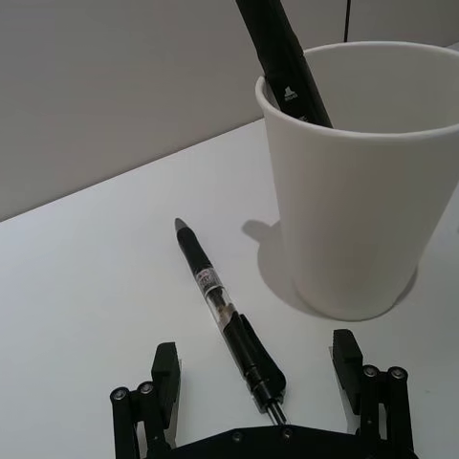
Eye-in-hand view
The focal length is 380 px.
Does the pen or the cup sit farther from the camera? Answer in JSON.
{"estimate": "pen"}
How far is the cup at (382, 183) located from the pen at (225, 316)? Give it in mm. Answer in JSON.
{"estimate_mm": 106}
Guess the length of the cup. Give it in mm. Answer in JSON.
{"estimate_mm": 119}
